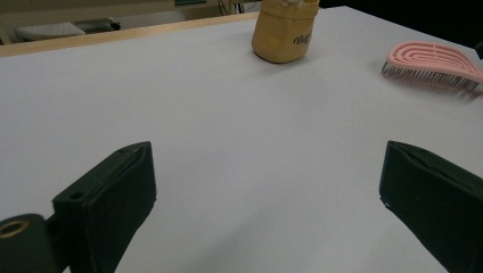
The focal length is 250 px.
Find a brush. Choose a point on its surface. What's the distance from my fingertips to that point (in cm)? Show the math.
Where the fingertips would meet: pixel (262, 153), depth: about 11.4 cm
Brush: pixel (426, 64), depth: about 31.6 cm
Ahead = object depth - fingertip depth = 31.6 - 11.4 = 20.2 cm
Right of the fingertips: about 22.8 cm
Down from the fingertips: about -10.1 cm
Distance = sqrt(ahead^2 + right^2 + down^2) = sqrt(20.2^2 + 22.8^2 + (-10.1)^2) = 32.1 cm
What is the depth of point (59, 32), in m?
1.508
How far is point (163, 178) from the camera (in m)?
0.183
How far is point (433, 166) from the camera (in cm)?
7.2
